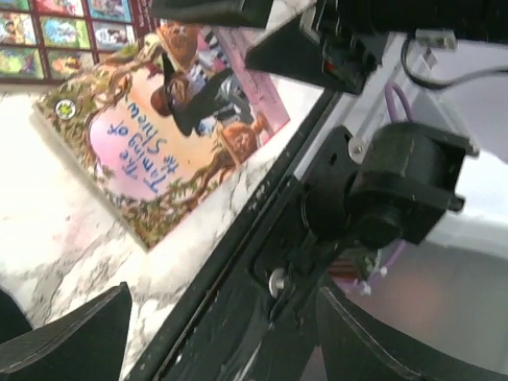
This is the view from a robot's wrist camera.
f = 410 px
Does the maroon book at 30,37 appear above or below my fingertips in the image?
above
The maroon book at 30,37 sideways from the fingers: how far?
13.7 centimeters left
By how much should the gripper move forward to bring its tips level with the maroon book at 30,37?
about 20.6 centimeters
